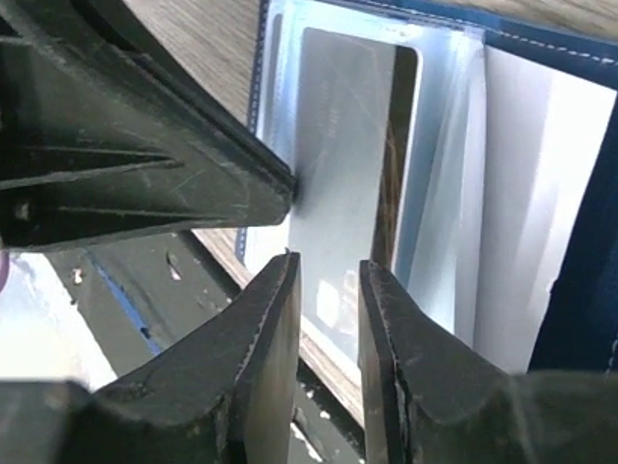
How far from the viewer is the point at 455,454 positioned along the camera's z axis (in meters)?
0.046

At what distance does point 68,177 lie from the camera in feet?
0.553

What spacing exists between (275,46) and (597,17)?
0.095 metres

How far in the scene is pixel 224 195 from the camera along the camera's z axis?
0.602ft

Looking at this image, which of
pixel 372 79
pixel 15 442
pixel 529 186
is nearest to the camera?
pixel 15 442

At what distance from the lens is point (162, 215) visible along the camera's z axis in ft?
0.617

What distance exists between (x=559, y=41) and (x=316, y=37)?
0.069m

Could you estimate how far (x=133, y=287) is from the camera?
319 mm

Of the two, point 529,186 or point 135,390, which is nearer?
point 135,390

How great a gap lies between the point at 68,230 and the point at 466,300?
10.9cm

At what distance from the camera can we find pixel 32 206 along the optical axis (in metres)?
0.182

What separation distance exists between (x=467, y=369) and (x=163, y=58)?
0.124 m

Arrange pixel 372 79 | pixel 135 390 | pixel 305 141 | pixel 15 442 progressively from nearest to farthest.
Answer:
pixel 15 442 < pixel 135 390 < pixel 372 79 < pixel 305 141

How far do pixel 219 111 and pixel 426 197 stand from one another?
62mm

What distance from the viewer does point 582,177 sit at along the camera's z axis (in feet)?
0.437

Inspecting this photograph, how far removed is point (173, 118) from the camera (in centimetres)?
16.5

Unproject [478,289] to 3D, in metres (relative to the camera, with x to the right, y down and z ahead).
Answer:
(0.041, 0.014, 0.156)

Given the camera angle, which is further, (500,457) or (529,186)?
(529,186)

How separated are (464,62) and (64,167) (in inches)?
4.06

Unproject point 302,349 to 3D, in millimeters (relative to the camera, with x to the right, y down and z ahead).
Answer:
(-2, 40, 226)

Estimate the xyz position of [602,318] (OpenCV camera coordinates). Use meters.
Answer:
(0.061, 0.018, 0.135)

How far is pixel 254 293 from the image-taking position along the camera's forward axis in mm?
118

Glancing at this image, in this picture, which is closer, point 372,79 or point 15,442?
point 15,442
